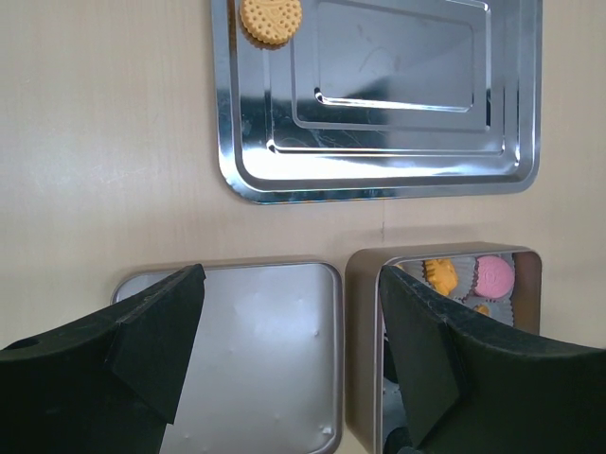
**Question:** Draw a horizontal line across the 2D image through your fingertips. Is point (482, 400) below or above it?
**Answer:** below

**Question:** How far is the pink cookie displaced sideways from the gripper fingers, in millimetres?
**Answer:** right: 197

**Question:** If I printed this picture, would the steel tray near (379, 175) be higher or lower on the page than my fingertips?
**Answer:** higher

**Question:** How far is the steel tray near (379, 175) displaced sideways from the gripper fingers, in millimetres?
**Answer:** right: 74

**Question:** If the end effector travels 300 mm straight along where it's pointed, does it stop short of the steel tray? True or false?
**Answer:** false

